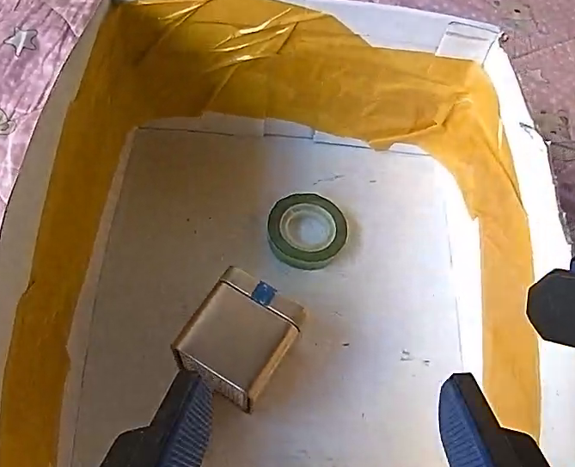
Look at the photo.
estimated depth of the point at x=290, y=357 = 288 millimetres
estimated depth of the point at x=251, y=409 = 255 millimetres
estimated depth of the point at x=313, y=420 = 272 millimetres
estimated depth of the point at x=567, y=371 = 180 millimetres
